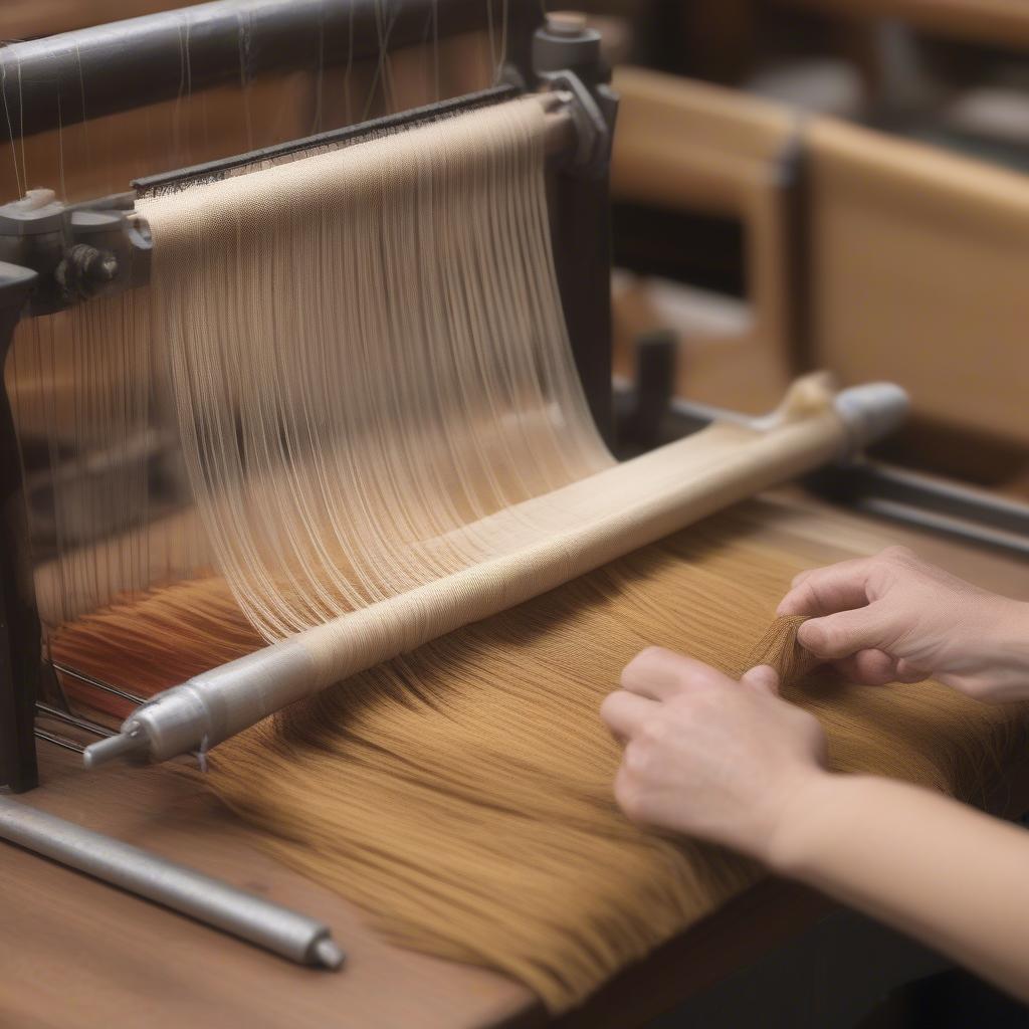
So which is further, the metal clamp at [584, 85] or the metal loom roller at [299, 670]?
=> the metal clamp
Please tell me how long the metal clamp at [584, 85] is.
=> 0.10 m
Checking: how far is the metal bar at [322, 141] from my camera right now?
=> 1.43 m
